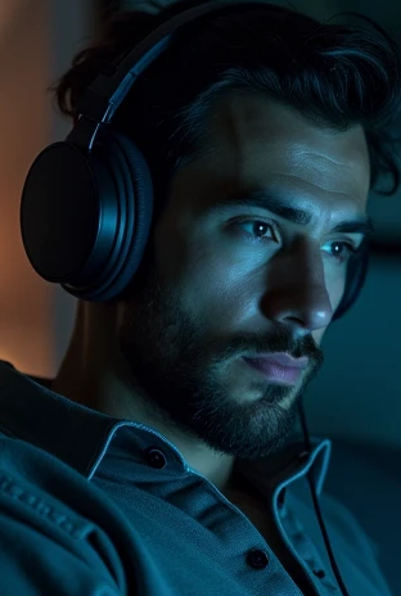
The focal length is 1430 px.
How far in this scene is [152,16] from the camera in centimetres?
141

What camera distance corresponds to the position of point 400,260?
7.68ft

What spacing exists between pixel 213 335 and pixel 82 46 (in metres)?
1.04

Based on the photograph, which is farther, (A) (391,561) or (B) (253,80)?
(A) (391,561)

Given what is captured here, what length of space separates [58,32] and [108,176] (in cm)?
101

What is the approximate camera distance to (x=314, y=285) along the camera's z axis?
125 cm

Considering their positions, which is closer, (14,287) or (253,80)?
(253,80)

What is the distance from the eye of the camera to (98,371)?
1.30 metres

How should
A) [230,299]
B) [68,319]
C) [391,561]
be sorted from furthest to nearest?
1. [68,319]
2. [391,561]
3. [230,299]

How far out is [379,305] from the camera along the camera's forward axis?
2.32 m

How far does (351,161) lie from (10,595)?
584 mm

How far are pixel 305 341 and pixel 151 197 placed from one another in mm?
184

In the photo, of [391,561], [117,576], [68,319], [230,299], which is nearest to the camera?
[117,576]

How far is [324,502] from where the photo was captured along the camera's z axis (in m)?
1.45

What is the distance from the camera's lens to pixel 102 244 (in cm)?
119

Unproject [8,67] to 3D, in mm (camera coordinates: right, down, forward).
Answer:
(-297, -357, 2244)

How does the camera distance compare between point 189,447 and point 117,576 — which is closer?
point 117,576

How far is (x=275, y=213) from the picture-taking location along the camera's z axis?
4.14 ft

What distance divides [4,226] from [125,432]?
3.57 feet

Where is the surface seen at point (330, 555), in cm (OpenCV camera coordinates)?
(11, 23, 125)

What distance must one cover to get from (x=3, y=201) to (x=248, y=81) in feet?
3.27

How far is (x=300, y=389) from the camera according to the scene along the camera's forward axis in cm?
129

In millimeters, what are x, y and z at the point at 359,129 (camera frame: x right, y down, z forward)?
(149, -158, 1343)
